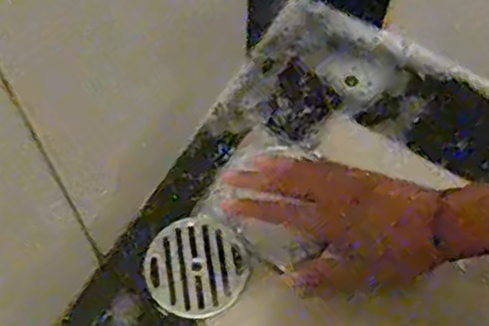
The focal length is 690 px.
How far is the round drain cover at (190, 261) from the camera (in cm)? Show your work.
Endpoints: (142, 267), (251, 267)
True size ~ 9.6 cm
Size in pixels = 251 - 142 = 109 px
Distance = focal length * true size / size in pixels = 690 * 9.6 / 109 = 60.8 cm
